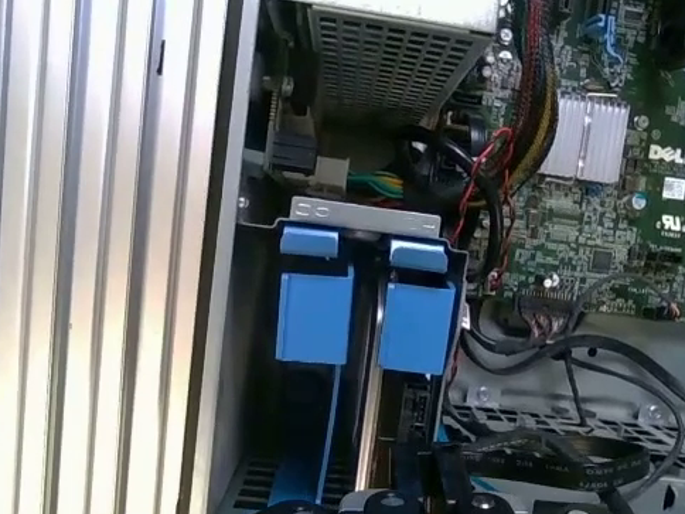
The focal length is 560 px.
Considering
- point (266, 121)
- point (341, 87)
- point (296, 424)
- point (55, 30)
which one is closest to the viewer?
point (266, 121)

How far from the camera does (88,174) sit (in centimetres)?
31.7

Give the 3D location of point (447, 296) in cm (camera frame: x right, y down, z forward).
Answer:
(3.1, 1.2, 16.5)

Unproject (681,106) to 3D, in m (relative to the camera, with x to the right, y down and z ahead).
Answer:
(0.188, -0.084, 0.303)

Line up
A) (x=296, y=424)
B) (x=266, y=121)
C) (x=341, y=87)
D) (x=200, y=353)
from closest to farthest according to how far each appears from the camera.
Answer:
(x=200, y=353), (x=266, y=121), (x=341, y=87), (x=296, y=424)

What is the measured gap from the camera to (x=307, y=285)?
164 millimetres

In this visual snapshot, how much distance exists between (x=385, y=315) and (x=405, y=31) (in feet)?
0.268

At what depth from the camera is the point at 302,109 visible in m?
0.195

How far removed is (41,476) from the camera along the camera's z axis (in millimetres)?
315

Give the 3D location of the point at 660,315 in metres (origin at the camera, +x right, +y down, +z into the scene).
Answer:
(0.180, 0.033, 0.304)

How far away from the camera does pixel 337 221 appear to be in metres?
0.164

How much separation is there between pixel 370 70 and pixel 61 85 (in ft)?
0.647

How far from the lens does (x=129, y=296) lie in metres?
0.318

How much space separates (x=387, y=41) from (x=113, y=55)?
0.666 feet

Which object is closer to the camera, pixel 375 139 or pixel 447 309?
pixel 447 309

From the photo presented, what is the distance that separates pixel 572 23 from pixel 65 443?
361 mm

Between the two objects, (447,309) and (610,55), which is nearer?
(447,309)

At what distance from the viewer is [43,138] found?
315 mm

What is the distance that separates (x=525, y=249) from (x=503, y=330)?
0.047 meters

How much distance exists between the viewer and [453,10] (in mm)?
155

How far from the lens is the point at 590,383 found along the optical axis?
0.318 metres

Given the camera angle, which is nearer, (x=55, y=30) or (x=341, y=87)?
(x=341, y=87)

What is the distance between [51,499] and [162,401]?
0.083 m
